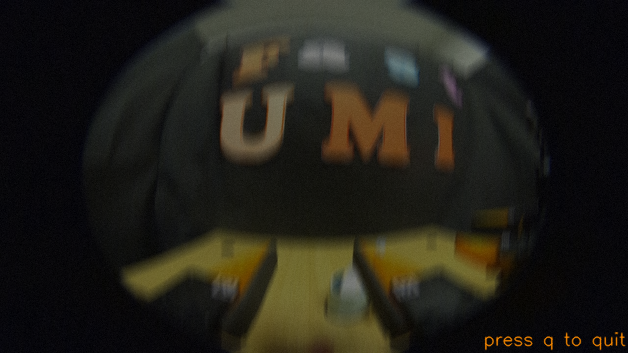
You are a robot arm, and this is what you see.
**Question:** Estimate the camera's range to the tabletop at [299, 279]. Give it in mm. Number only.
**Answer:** 354

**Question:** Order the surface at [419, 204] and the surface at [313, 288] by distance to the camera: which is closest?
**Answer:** surface at [313, 288]

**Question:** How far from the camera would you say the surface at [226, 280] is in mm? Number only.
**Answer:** 71

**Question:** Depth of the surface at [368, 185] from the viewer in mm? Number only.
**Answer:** 590

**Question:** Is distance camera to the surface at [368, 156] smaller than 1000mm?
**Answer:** yes

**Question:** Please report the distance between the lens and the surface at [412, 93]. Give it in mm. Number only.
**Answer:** 525

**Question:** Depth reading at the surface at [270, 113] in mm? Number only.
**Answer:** 522

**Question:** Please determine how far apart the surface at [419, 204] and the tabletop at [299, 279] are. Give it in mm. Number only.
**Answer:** 605

